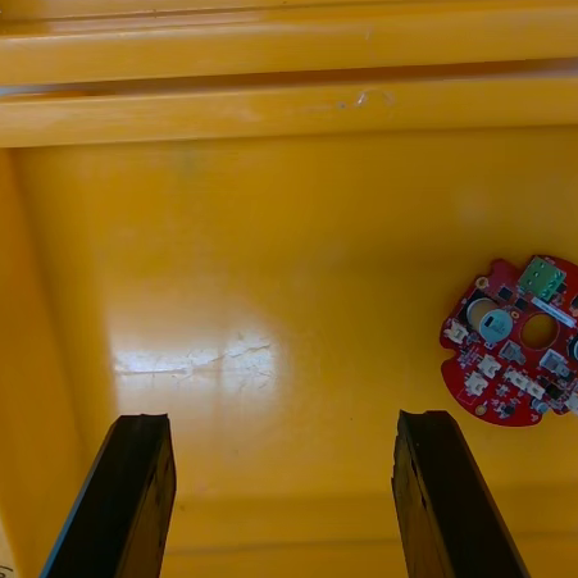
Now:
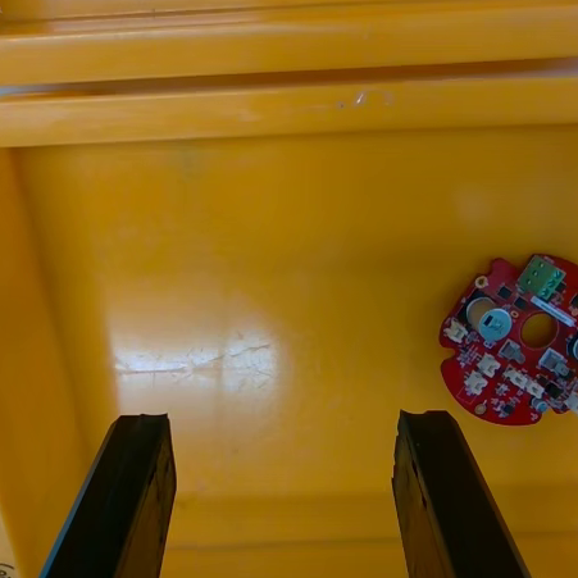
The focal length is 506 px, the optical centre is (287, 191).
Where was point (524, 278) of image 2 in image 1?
[525, 279]
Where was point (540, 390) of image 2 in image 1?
[540, 391]
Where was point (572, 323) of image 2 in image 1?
[572, 324]
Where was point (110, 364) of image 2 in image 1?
[110, 365]
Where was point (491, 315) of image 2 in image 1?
[492, 316]
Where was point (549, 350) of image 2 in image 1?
[549, 351]
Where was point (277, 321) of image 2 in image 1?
[277, 321]
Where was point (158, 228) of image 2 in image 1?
[158, 229]
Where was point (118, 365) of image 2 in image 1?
[117, 366]
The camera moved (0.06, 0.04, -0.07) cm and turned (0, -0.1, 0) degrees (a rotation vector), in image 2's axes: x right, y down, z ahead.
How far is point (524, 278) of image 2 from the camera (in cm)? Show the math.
Match in image 1: (525, 279)
Lens distortion: small
Corrected for the turn = (525, 279) rotated by (0, 0.1, 0) degrees = (526, 279)
Disparity in x = 526 - 524 = 2 px, too small to triangulate
Depth: about 24.1 cm
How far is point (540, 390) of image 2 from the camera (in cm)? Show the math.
Match in image 1: (540, 391)
Lens distortion: small
Corrected for the turn = (540, 391) rotated by (0, 0.1, 0) degrees = (541, 391)
Disparity in x = 541 - 540 = 1 px, too small to triangulate
Depth: about 24.9 cm
